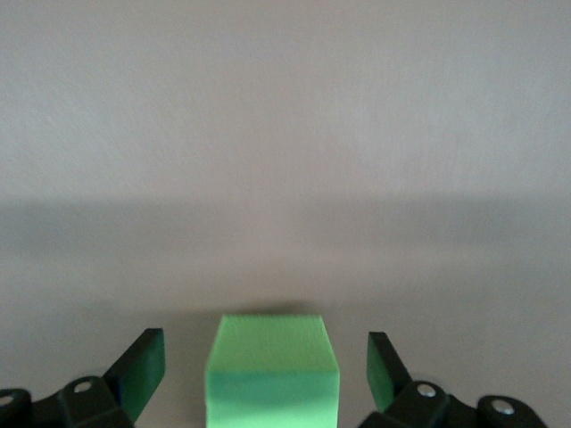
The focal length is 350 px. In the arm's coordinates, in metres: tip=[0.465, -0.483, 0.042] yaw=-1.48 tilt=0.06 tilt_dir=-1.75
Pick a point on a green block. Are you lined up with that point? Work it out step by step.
Green block: at (272, 366)
Going straight down, the gripper lands at: (266, 348)
Error right in the picture ≈ 0.003 m
Error up in the picture ≈ 0.000 m
Picture right, in the arm's axes = (cos(yaw), sin(yaw)) = (cos(-1.48), sin(-1.48)) = (0.091, -0.996)
Picture up, in the arm's axes = (-sin(yaw), cos(yaw)) = (0.996, 0.091)
Move = error right · picture right + error up · picture up = 0.003 · (0.091, -0.996) + 0.000 · (0.996, 0.091) = (0.000, -0.003) m
New position = tip + move = (0.465, -0.483) + (0.000, -0.003) = (0.465, -0.486) m
Length of the move = √(0.000² + (-0.003)²) = 0.003 m
Lined up (within 0.02 m)? 0.003 < 0.02, so yes
